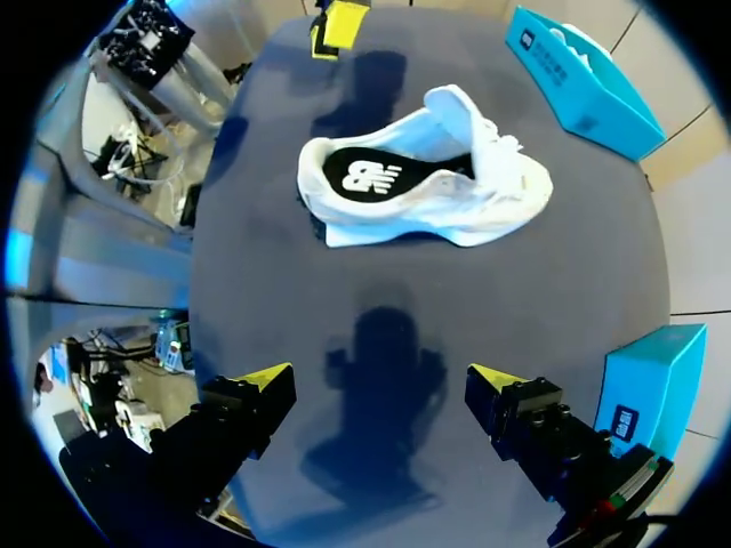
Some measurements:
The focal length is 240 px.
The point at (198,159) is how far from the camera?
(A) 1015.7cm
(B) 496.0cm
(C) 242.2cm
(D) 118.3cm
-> D
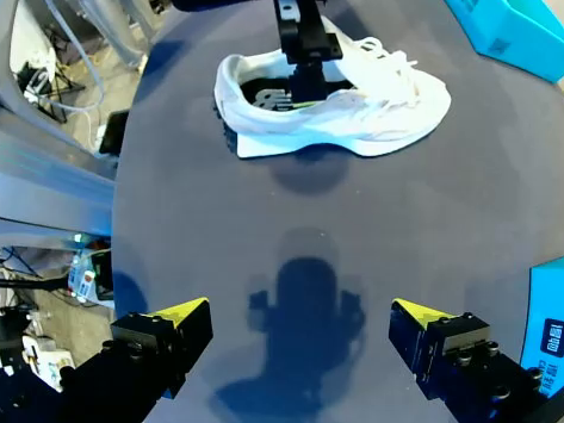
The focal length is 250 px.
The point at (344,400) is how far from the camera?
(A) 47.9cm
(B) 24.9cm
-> B
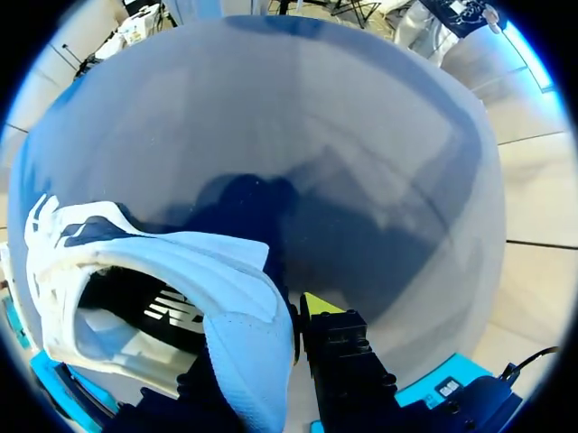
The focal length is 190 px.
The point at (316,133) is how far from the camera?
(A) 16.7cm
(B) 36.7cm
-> A
